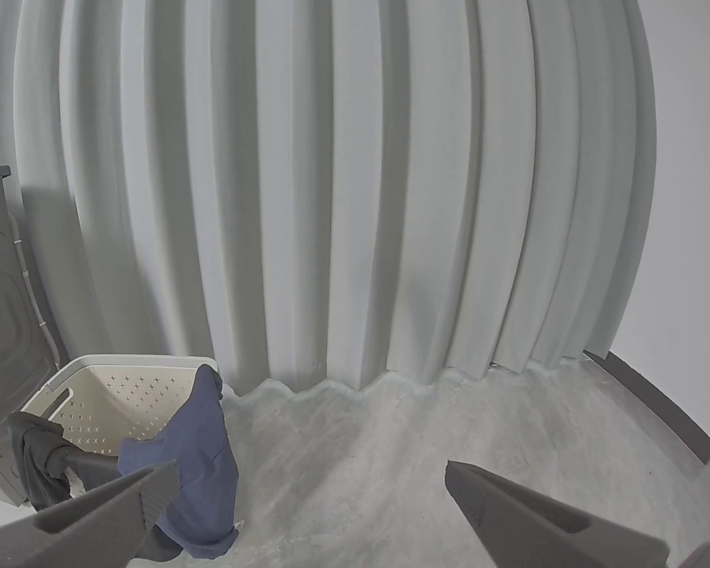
**between the spot at x=230, y=321 and the spot at x=179, y=559 which is further from camera**
spot at x=230, y=321

**between the spot at x=76, y=220 and the spot at x=550, y=453 which is further from camera**
spot at x=550, y=453

**depth from camera for the spot at x=402, y=241
Answer in inches. Leave out the unit.**
35.5

**Where along the depth axis is the spot at x=336, y=244, counting from the camera? Answer in inches. Leave out the unit.**
33.0

**Quick one: depth of the spot at x=367, y=316? Answer in inches. Leave out the unit.**
33.8

**Give the 3D distance separating the spot at x=76, y=220 and the spot at x=179, y=559. Answer in inches. Leave out the unit.**
36.4

